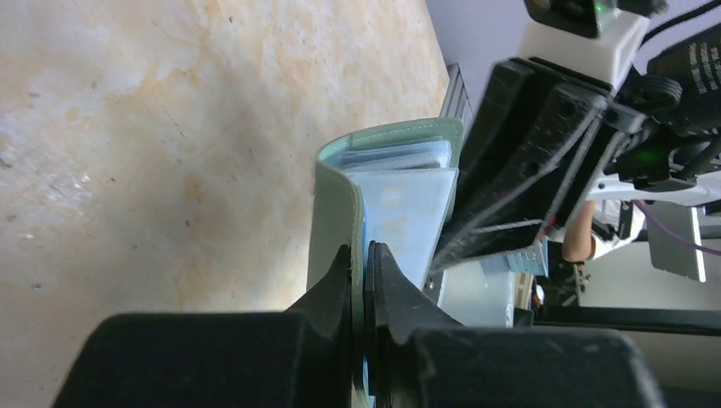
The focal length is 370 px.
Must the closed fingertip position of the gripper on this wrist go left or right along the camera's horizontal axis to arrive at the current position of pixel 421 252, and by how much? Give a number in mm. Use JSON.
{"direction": "right", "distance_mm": 27}

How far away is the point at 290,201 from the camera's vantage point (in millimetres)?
256

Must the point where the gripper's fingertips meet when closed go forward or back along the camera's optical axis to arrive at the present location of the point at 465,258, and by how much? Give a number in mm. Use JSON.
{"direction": "forward", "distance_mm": 72}

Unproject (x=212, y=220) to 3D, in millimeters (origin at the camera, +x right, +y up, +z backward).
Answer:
(-84, -9, -199)

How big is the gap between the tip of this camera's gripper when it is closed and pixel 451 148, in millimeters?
65

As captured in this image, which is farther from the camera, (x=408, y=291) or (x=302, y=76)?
(x=302, y=76)

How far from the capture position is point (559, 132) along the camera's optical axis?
7.17 inches

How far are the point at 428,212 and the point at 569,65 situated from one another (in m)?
0.11

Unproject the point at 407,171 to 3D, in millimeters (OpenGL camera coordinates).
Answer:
(18, 14, -159)

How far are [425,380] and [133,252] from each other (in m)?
0.17

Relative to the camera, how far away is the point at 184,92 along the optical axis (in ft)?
0.63

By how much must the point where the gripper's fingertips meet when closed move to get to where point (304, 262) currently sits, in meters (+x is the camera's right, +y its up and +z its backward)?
(-0.044, -0.022, -0.114)

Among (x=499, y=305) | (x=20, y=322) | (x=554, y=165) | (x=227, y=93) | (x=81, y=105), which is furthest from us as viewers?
(x=499, y=305)

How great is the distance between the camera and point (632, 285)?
395.0 cm

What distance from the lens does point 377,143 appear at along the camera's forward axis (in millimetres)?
160

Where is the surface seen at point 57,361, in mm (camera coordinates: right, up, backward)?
(-115, -59, -135)

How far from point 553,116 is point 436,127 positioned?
6.6cm

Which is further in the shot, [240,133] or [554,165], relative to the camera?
[240,133]

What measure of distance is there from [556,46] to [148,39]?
20.7cm

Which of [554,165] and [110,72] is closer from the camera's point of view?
[110,72]

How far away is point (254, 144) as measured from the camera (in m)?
0.23

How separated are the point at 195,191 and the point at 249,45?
0.347 ft

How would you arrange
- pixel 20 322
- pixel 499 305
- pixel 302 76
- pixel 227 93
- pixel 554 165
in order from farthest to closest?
pixel 499 305 > pixel 302 76 > pixel 227 93 > pixel 554 165 > pixel 20 322

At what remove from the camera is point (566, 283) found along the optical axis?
198.88 inches

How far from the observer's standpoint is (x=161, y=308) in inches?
6.70

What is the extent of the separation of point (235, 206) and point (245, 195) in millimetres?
10

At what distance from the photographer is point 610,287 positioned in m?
4.15
